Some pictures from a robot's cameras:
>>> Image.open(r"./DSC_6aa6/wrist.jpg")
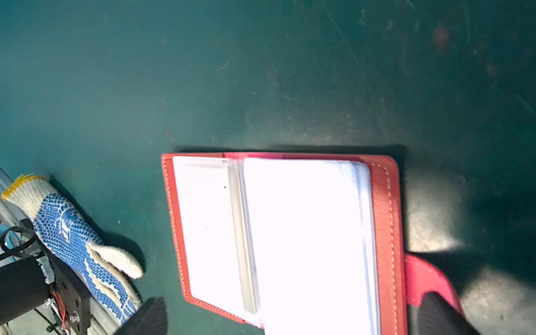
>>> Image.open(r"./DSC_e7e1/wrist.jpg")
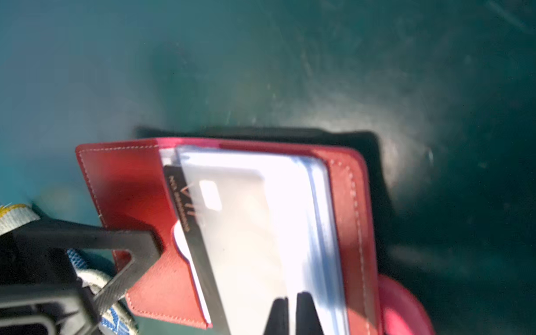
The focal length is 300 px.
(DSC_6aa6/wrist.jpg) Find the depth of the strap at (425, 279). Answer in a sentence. The distance from the camera to the strap at (425, 279) is 120 mm.
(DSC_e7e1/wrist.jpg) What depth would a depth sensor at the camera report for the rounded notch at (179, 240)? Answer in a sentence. The rounded notch at (179, 240) has a depth from the camera of 141 mm.
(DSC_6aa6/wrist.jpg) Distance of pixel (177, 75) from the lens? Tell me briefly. Measured from the camera, pixel (177, 75) is 192 mm away.
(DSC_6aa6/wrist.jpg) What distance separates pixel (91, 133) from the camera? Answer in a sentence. The distance between the camera and pixel (91, 133) comes out to 281 mm.
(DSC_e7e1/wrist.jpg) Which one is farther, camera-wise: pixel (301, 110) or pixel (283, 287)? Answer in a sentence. Between pixel (301, 110) and pixel (283, 287), the greater distance from the camera belongs to pixel (283, 287).
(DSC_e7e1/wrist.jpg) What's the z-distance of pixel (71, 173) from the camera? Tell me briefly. The camera is separated from pixel (71, 173) by 230 mm.
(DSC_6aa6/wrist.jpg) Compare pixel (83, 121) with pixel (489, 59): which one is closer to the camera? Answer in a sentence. From the camera's viewpoint, the closer of pixel (83, 121) and pixel (489, 59) is pixel (489, 59).
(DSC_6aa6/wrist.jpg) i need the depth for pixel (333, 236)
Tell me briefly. By my estimate, pixel (333, 236) is 136 mm from the camera.
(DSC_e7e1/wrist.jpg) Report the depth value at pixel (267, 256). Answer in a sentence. From where the picture was taken, pixel (267, 256) is about 109 mm away.
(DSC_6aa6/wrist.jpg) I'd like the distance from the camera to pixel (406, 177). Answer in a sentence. The estimated depth of pixel (406, 177) from the camera is 119 mm.
